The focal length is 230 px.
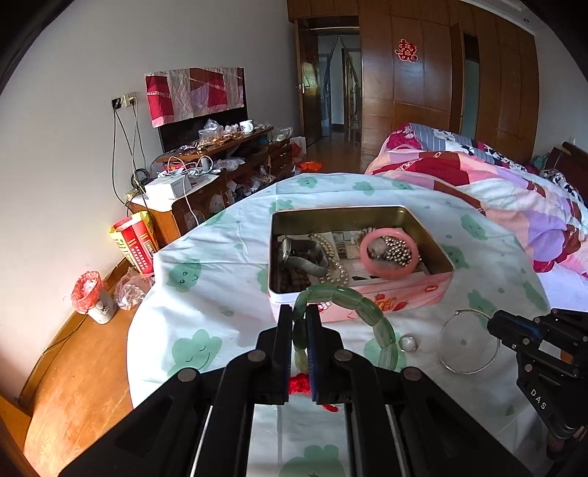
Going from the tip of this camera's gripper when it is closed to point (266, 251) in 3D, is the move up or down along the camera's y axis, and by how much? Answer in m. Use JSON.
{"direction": "up", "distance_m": 0.037}

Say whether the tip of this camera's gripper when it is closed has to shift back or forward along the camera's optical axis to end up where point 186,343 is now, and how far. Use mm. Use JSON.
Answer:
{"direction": "forward", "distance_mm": 57}

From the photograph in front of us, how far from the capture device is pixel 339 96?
401.2 centimetres

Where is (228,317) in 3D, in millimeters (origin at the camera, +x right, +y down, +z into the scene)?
(-69, 66, 217)

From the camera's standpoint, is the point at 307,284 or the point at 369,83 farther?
the point at 369,83

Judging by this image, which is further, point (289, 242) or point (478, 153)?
point (478, 153)

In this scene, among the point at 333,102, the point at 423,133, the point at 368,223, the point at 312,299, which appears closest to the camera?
the point at 312,299

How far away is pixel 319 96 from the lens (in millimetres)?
3234

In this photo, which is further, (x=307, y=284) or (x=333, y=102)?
(x=333, y=102)

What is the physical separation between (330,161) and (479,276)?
8.891 feet

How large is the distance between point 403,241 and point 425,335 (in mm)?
133

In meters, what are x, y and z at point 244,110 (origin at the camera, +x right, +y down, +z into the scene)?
(-0.444, -1.231, 1.642)

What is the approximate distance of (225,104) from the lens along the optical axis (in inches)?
54.93

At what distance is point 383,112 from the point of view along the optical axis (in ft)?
7.844

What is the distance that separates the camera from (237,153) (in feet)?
5.212

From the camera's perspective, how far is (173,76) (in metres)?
0.900

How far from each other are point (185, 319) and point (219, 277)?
0.238 ft

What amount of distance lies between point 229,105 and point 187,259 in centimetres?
167.5

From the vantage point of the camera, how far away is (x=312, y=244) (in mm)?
278

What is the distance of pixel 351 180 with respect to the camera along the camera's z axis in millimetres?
479

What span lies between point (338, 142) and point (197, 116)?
2947 millimetres

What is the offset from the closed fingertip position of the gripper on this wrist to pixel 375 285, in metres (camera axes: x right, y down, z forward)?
(0.071, -0.005, 0.063)

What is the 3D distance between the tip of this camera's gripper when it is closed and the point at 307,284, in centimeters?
11.5

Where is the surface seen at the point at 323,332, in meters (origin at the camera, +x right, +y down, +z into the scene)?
(0.012, 0.035, 0.094)

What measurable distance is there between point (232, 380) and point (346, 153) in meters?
3.390

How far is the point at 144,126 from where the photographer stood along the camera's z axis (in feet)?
3.273

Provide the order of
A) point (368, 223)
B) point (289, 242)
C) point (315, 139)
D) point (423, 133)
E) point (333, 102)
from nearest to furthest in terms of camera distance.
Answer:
1. point (289, 242)
2. point (368, 223)
3. point (423, 133)
4. point (315, 139)
5. point (333, 102)
